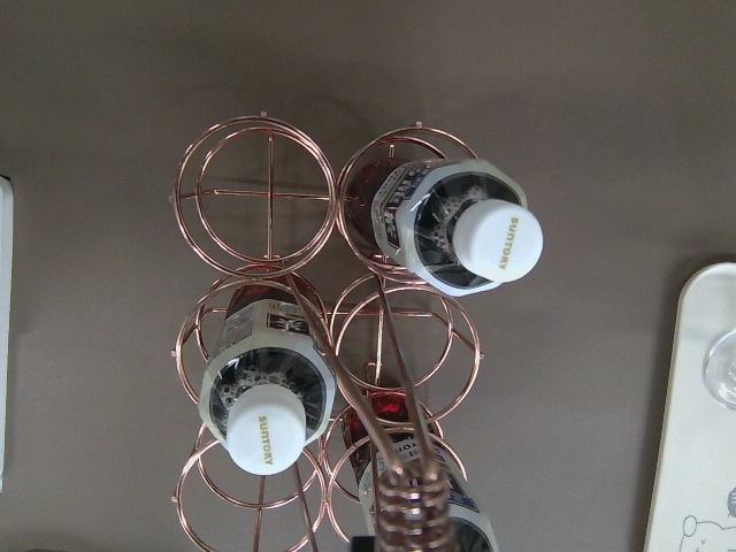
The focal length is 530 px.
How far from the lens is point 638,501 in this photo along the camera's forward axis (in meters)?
0.447

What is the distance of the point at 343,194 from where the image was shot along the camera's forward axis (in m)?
0.391

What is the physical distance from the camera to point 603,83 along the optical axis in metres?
0.406

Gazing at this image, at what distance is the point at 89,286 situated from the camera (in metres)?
0.415

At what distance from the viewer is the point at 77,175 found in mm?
405

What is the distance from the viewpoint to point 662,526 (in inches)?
17.64

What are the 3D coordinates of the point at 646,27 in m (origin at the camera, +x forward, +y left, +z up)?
(0.401, -0.209, 0.190)

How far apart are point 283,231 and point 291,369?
0.189 meters

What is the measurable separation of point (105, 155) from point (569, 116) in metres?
0.354

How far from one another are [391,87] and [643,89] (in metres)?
0.192

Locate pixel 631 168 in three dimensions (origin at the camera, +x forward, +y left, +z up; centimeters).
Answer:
(41.4, -20.4, 8.6)

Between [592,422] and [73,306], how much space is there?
1.396ft

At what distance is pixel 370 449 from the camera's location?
354 mm

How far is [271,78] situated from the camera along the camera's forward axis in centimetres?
40.0

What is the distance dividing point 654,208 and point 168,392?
1.346ft

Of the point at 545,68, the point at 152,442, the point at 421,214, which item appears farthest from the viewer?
the point at 152,442

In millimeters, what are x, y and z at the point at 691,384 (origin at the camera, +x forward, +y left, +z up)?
(434, -263, -86)

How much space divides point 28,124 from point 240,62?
0.547 ft

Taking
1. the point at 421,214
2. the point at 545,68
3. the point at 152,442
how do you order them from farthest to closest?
the point at 152,442 → the point at 545,68 → the point at 421,214

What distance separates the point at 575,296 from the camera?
1.395 feet

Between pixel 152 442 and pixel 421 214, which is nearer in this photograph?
pixel 421 214

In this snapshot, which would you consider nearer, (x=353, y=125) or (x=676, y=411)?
(x=353, y=125)

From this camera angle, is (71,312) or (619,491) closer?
(71,312)
